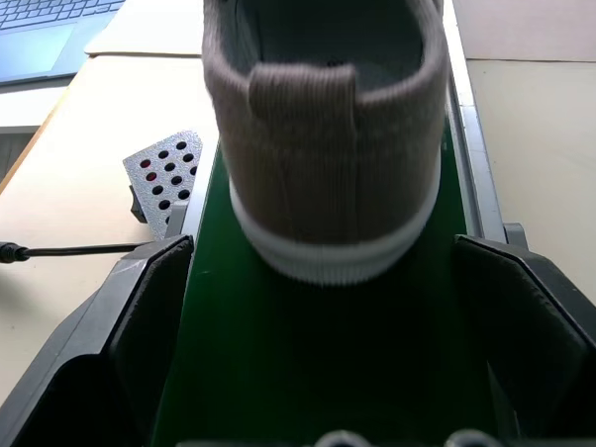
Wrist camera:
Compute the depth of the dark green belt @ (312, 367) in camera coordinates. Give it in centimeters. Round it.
Looks like 9 cm.
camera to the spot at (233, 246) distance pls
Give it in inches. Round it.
Looks like 4 in.
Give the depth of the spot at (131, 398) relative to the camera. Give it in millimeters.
Close to 62 mm.
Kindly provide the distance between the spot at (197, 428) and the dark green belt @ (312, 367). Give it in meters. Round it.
About 0.03 m apart.
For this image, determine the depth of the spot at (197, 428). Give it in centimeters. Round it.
The camera is 8 cm from the spot at (197, 428).
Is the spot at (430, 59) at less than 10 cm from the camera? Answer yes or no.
yes
